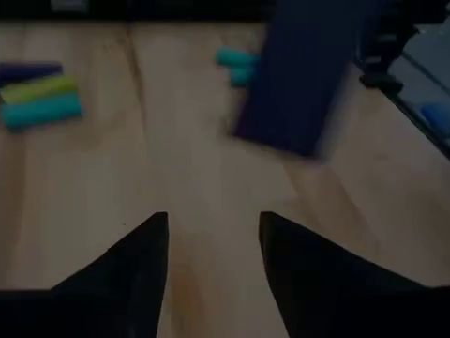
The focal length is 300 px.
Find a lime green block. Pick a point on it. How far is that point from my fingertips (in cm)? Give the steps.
Where the fingertips would meet: at (215, 225), depth: about 11.0 cm
Lime green block: at (20, 93), depth: about 31.8 cm
Forward = object depth - fingertip depth = 31.8 - 11.0 = 20.8 cm
Right of the fingertips: about -18.7 cm
Down from the fingertips: about -10.2 cm
Distance = sqrt(forward^2 + right^2 + down^2) = sqrt(20.8^2 + (-18.7)^2 + (-10.2)^2) = 29.8 cm
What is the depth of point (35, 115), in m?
0.30
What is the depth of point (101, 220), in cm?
25.2
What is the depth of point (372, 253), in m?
0.26
